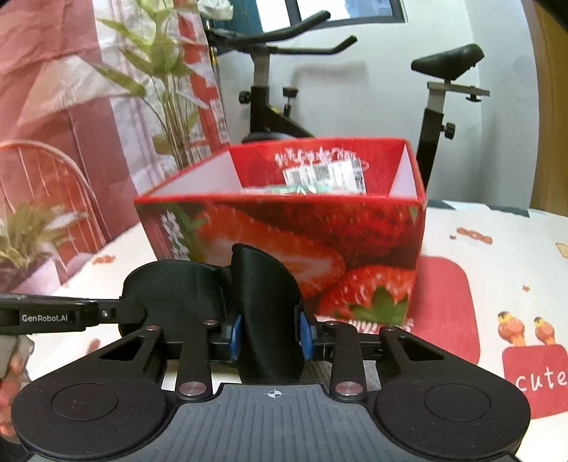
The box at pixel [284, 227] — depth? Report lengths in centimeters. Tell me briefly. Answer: Close to 22.0 cm.
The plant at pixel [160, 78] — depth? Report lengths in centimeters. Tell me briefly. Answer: Close to 55.8 cm.
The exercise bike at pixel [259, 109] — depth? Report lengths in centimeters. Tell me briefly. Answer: Close to 87.5 cm.
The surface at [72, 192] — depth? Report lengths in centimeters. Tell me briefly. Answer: Close to 41.3 cm.
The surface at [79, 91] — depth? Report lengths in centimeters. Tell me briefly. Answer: Close to 36.9 cm.
